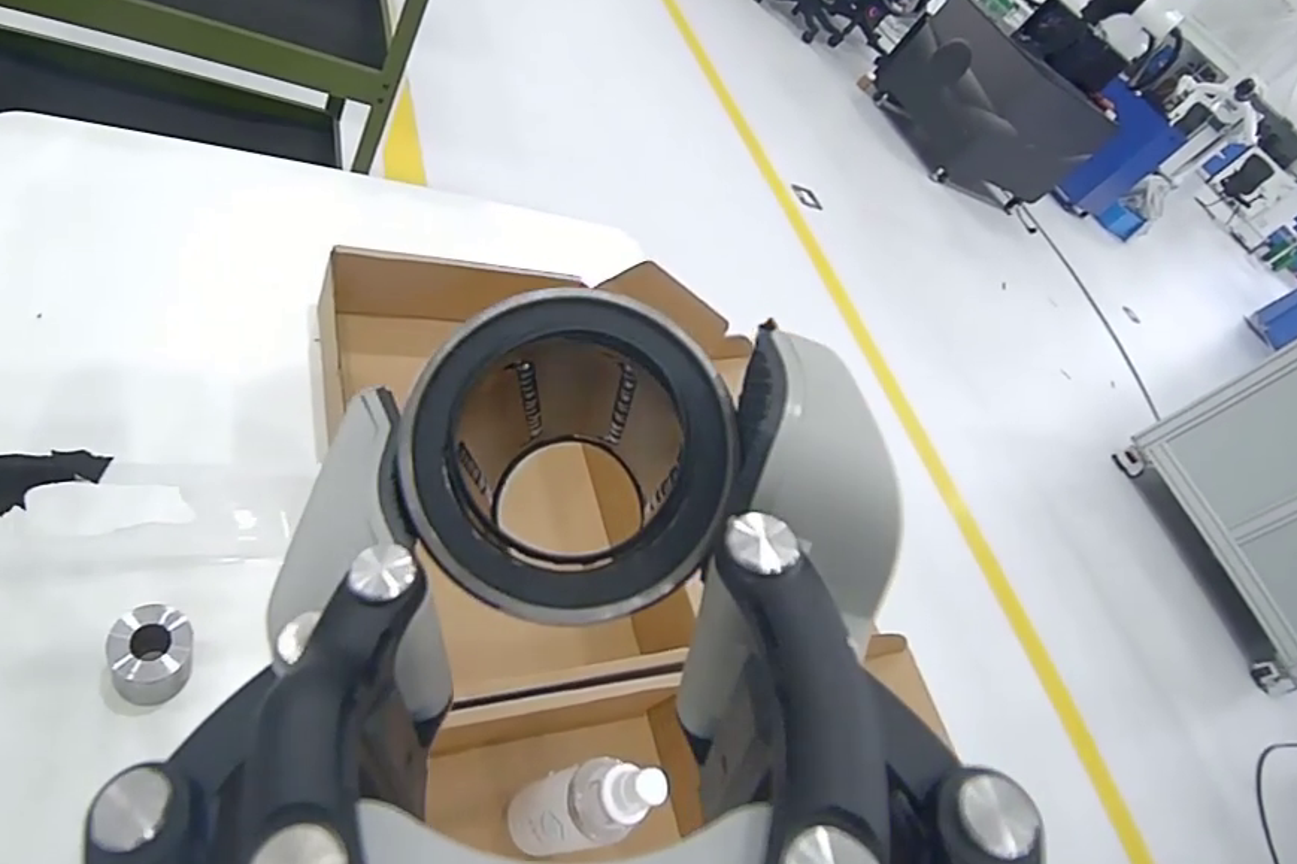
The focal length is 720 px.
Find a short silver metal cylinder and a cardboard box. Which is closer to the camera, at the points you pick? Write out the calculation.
Short silver metal cylinder: pixel (152, 640), depth: about 34.7 cm
Cardboard box: pixel (385, 312), depth: about 57.6 cm
Comparison: 34.7 < 57.6
Closer to the camera: short silver metal cylinder
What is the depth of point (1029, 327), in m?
2.669
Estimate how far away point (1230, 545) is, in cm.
202.7
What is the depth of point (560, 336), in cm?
11.4
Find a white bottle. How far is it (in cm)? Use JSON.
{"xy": [591, 805], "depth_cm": 33.6}
